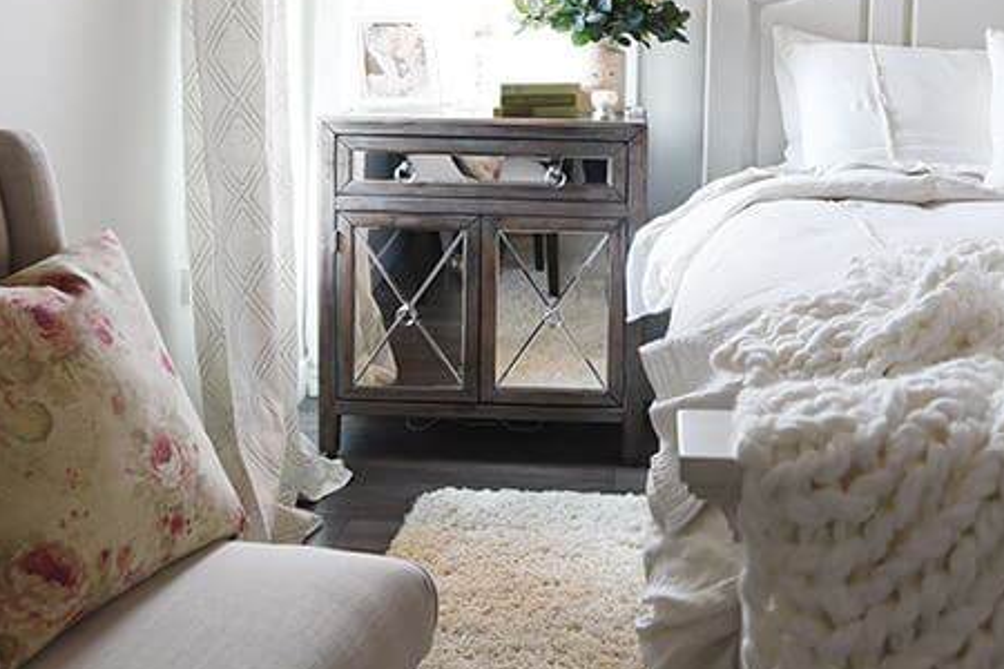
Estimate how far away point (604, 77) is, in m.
3.660
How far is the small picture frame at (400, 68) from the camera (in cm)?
369.3
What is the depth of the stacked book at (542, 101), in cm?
349.2
